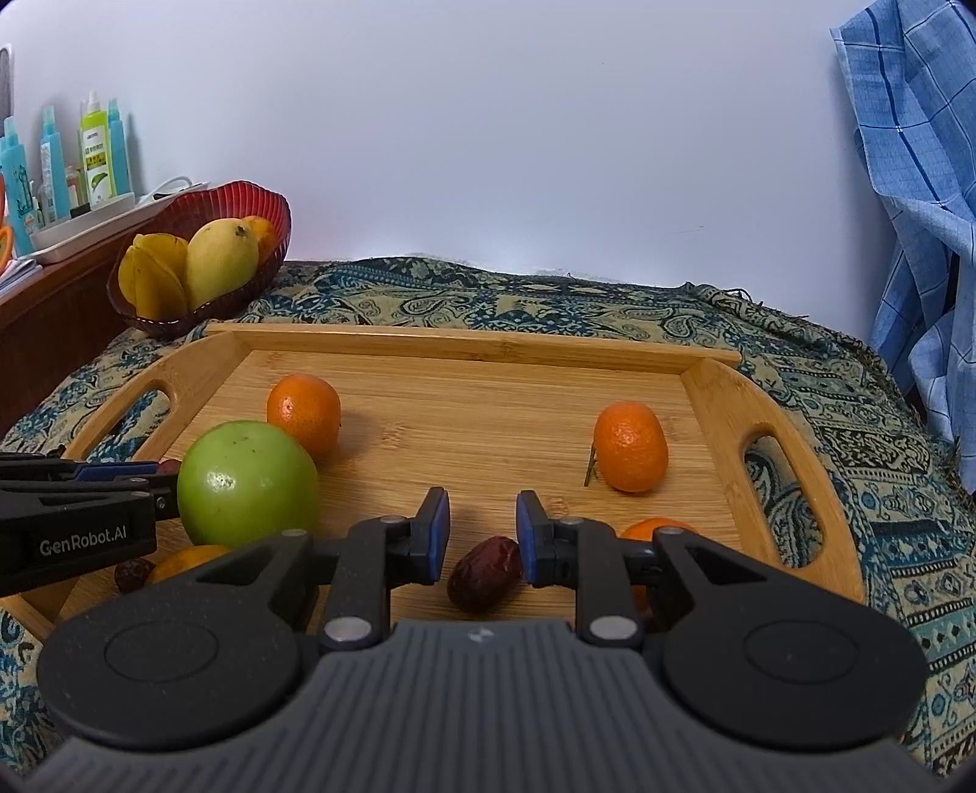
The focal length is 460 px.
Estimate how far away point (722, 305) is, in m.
0.43
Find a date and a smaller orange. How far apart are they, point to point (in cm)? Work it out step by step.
Date: at (132, 574), depth ~ 13.2 cm
Smaller orange: at (632, 447), depth ~ 18.0 cm
Offset in the image plane ~ 21.0 cm
Depth offset = 18.0 - 13.2 = 4.8 cm
Straight-line distance = sqrt(offset in the image plane**2 + depth offset**2) = sqrt(21.0**2 + 4.8**2) = 21.5 cm
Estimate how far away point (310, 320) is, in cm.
37.2
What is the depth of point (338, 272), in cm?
44.3
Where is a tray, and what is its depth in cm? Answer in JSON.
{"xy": [464, 342], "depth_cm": 28.9}
